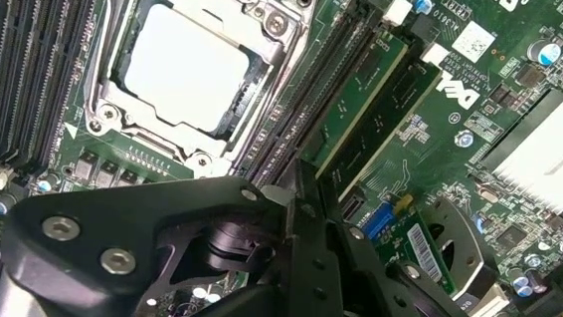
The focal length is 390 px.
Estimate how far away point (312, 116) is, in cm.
17.5
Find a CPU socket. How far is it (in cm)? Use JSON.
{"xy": [185, 67], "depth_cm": 16.0}
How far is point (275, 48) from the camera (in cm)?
15.7
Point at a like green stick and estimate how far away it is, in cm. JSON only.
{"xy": [359, 92], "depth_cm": 15.7}
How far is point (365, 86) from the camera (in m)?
0.155
